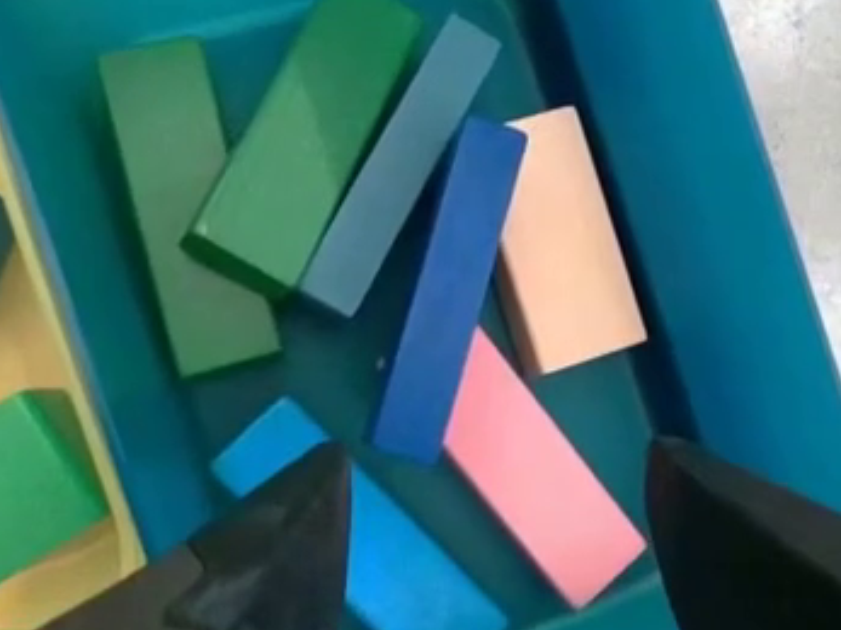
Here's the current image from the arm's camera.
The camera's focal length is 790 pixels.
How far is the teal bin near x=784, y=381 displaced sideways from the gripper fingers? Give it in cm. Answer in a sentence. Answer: The left/right gap between the gripper fingers and the teal bin near x=784, y=381 measures 6.4 centimetres right.
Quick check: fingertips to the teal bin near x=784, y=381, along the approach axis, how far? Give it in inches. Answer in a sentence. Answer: Depth-wise, along the approach, the teal bin near x=784, y=381 lies in front of the fingers by 2.0 inches.
